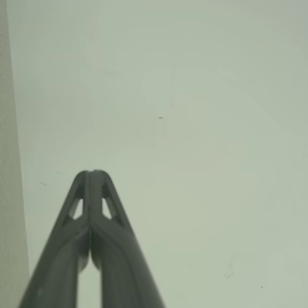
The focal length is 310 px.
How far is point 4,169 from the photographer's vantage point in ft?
0.796

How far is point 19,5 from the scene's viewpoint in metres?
0.436

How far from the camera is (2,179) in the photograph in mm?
238

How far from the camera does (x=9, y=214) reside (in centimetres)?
27.3
